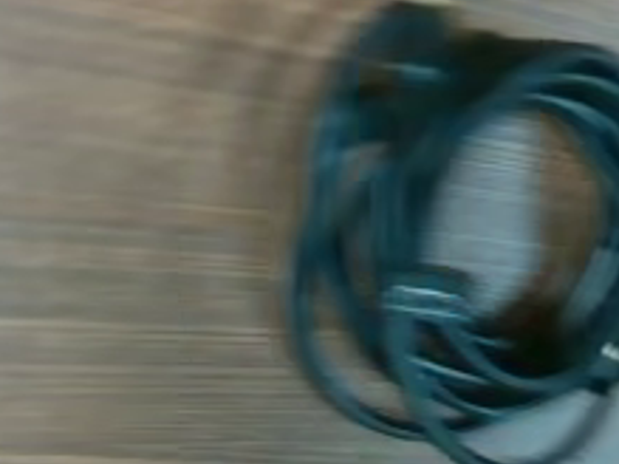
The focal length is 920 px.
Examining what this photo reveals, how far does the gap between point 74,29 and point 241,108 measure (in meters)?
0.048

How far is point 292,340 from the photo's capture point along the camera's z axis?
0.273 metres

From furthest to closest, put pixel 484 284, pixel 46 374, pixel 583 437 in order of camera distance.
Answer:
pixel 583 437 → pixel 484 284 → pixel 46 374

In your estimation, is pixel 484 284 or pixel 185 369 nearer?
pixel 185 369

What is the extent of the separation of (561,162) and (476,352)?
71 mm

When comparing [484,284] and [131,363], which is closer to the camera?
[131,363]

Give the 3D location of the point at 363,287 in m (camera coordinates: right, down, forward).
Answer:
(0.017, 0.017, 0.277)

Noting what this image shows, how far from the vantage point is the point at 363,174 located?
26.4 cm

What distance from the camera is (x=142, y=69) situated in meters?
0.249

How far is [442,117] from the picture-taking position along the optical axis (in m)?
0.252

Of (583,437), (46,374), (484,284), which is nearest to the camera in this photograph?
(46,374)

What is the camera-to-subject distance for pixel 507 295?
0.301 meters

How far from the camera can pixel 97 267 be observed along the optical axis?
0.253 metres

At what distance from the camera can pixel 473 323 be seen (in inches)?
11.71

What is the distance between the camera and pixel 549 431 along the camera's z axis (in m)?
0.316

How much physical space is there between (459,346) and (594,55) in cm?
9.2

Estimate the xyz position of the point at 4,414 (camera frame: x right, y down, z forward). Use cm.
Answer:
(-8.3, 5.0, 25.0)

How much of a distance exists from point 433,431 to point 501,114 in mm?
101

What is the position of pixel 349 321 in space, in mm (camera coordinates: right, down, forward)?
(12, 28, 282)

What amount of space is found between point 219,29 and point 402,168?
62mm

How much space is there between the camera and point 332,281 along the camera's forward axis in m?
0.276

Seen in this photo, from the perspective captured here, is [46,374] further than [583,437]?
No
